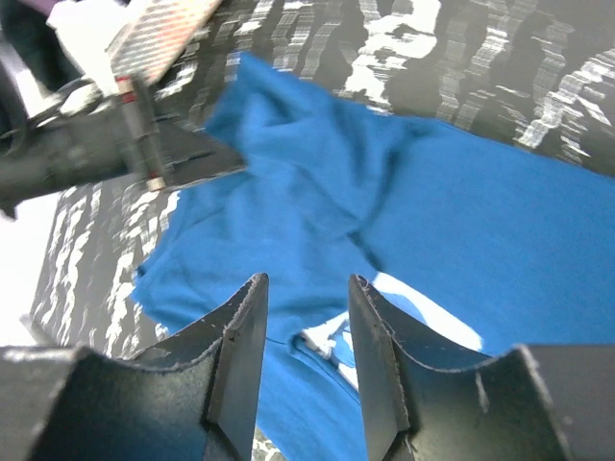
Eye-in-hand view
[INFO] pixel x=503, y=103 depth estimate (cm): 27
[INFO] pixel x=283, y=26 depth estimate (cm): 38
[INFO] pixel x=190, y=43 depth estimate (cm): 46
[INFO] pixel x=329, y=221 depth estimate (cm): 33
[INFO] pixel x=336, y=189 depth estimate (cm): 33
